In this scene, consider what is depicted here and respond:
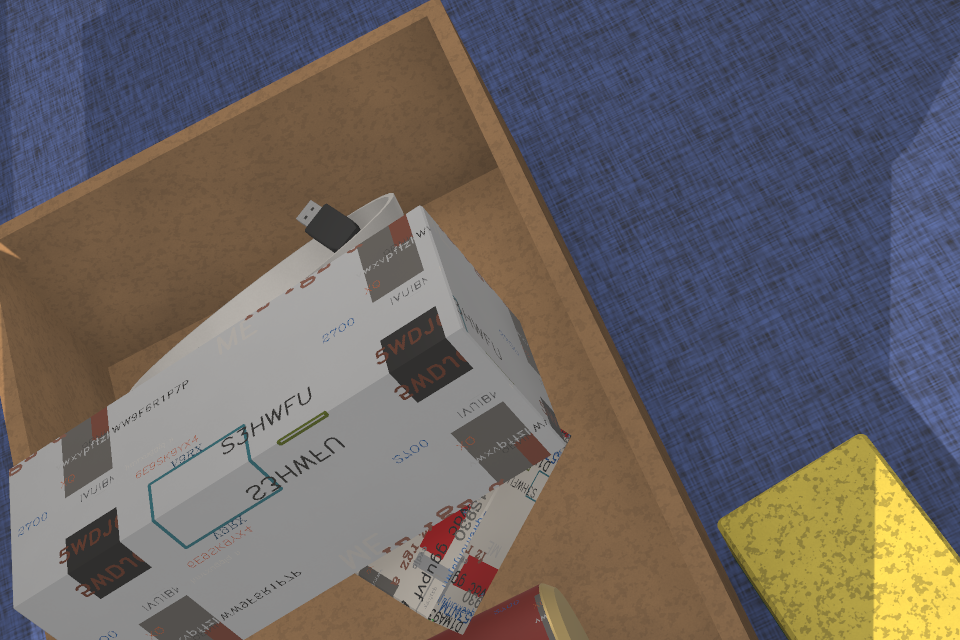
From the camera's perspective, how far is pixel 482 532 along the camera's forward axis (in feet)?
2.361

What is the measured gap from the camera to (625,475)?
0.829 metres

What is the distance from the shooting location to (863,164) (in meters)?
0.881

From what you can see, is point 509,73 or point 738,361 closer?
point 738,361

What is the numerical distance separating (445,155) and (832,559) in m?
0.317

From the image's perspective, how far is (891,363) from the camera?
816mm

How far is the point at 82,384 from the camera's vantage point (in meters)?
0.921

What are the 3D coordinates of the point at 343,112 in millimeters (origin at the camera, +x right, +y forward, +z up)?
(-68, 896, 103)

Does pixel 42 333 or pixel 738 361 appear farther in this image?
pixel 42 333

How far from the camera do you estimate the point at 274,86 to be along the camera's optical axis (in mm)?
878

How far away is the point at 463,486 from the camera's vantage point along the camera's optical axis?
703 mm

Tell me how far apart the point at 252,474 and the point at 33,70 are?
552 millimetres

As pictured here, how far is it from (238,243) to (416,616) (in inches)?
9.05

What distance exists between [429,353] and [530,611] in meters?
0.131

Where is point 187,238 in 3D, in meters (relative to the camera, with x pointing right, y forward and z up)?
(-0.150, 0.926, 0.042)

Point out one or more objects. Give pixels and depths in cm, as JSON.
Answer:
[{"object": "box", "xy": [283, 451], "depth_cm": 67.1}]

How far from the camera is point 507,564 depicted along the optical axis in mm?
825
